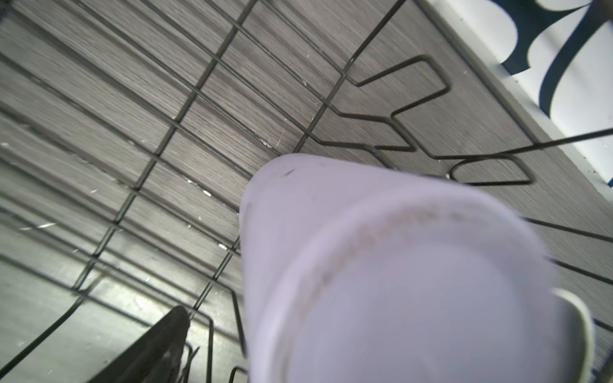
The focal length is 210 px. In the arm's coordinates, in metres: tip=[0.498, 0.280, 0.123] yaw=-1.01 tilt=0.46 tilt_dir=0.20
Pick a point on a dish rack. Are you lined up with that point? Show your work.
Dish rack: pixel (107, 266)
Spot straight below the gripper: (277, 248)
Offset right in the image ~ -0.131 m
Offset up in the image ~ -0.006 m
Image right, in the arm's axes = (cos(yaw), sin(yaw)) = (cos(-1.01), sin(-1.01)) = (0.532, -0.847)
Image up, in the arm's axes = (-sin(yaw), cos(yaw)) = (0.847, 0.532)
Move = offset right * image right + offset up * image up = -0.131 * (0.532, -0.847) + (-0.006) * (0.847, 0.532) = (-0.075, 0.108) m
Goal = tip + move = (0.498, 0.280) + (-0.075, 0.108) = (0.423, 0.388) m
Distance to move = sqrt((-0.075)**2 + 0.108**2) = 0.131 m
Lined up (within 0.02 m)? 0.131 >= 0.02, so no
